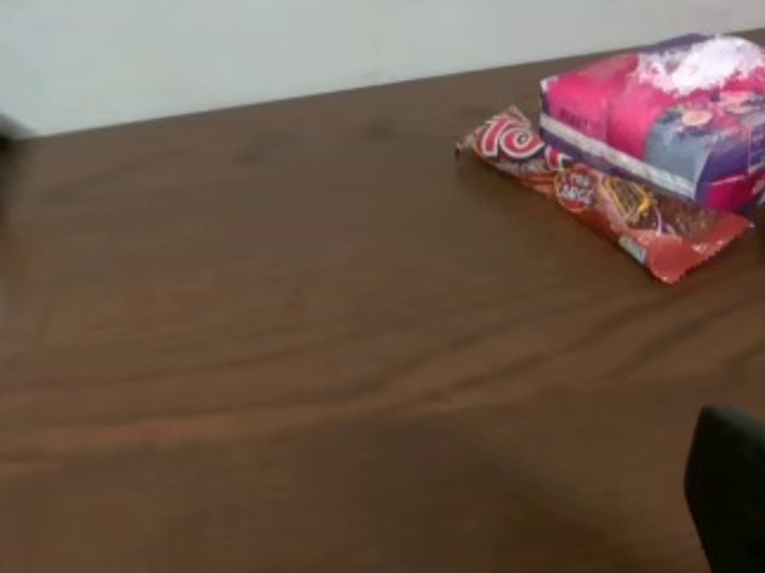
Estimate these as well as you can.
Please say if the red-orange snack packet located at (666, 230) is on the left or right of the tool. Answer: right
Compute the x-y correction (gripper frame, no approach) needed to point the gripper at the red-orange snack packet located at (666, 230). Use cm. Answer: right by 18.9 cm, then down by 9.1 cm
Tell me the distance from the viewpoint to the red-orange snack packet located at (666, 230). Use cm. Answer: ~37.4 cm
